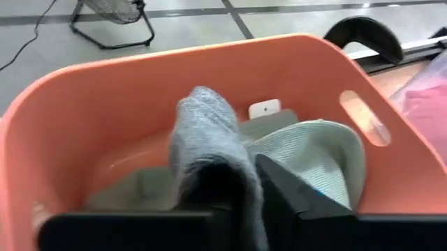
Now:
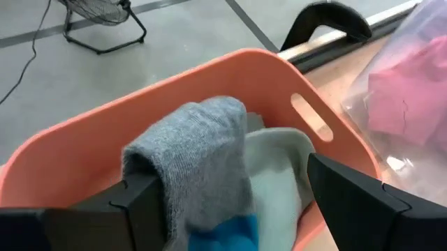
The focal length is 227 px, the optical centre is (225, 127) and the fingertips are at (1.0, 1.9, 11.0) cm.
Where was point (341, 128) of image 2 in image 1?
[403, 132]
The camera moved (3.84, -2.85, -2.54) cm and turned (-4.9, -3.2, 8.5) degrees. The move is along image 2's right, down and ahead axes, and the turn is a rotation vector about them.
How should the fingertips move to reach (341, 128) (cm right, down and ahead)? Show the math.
Same point in image 1: (403, 132)
Lens distortion: small
Without the rotation = (403, 132) rotated by (4.9, 3.2, -8.5) degrees = (423, 84)
Disparity in x = 423 - 341 = 82 px
Pixels from centre = 423 - 225 = 198 px
Depth = (focal length * move right - pixels from centre * move ahead) / disparity = (227 * 3.84 - 198 * (-2.54)) / 82 = (871.68 - (-502.92)) / 82 = 1374.6 / 82 = 16.8 cm
Right of the camera = (x - centre x) * depth / focal length = (341 - 225) * 16.8 / 227 = 8.6 cm
Down from the camera = (y - centre y) * depth / focal length = (128 - 127) * 16.8 / 227 = 0.1 cm
Offset = (right, down, depth) - fingertips = (8.6, 0.1, 16.8) - (1.0, 1.9, 11.0) = (7.6, -1.8, 5.8) cm
Would closing now pinch that exact spot? no
